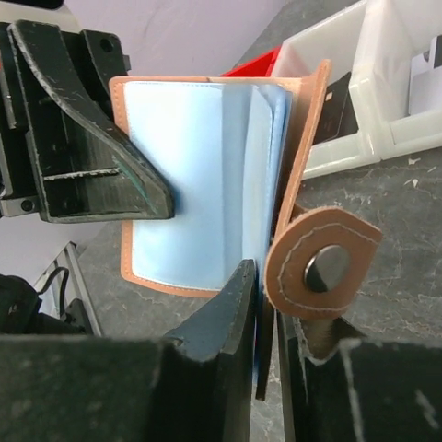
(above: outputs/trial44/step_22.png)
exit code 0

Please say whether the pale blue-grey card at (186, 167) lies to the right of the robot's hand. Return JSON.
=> {"result": false}
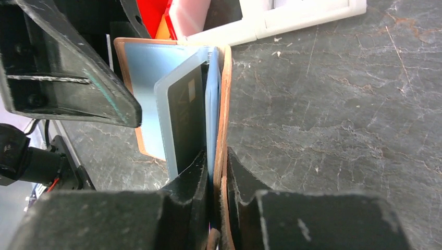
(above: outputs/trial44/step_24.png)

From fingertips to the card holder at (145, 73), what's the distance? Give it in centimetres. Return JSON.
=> {"result_cm": 7.3}
